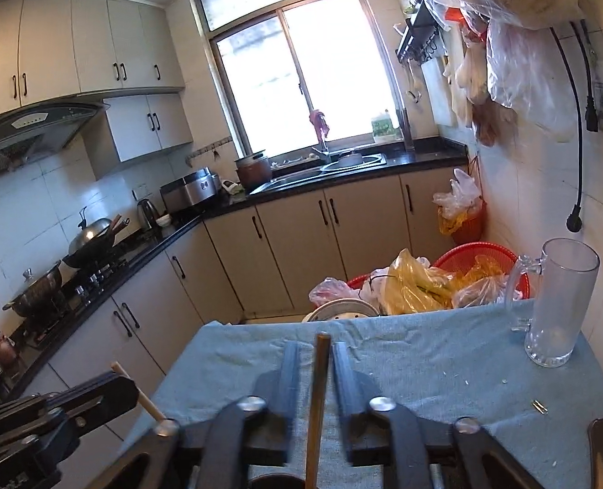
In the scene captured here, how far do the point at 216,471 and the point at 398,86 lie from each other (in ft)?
6.084

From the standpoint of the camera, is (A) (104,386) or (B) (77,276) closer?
(A) (104,386)

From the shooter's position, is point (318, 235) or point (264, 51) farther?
point (264, 51)

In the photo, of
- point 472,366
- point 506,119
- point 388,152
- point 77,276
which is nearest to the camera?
point 472,366

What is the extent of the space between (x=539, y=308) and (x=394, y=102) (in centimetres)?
166.6

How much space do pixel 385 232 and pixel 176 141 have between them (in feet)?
4.984

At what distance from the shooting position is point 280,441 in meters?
0.061

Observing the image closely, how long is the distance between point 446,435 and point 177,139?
2115mm

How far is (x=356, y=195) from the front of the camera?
129.2 centimetres

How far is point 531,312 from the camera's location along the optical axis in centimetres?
31.7

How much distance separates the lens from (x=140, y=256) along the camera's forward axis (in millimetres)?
1145

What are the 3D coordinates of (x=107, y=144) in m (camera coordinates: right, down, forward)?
(-1.094, -0.602, 1.245)

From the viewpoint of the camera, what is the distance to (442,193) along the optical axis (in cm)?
105.0

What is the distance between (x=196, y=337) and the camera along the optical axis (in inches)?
20.86

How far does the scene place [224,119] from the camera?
71.84 inches

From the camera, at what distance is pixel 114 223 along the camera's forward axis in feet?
3.598

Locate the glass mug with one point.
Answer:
[554,304]

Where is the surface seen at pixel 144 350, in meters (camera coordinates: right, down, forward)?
(-0.682, 0.431, 1.001)
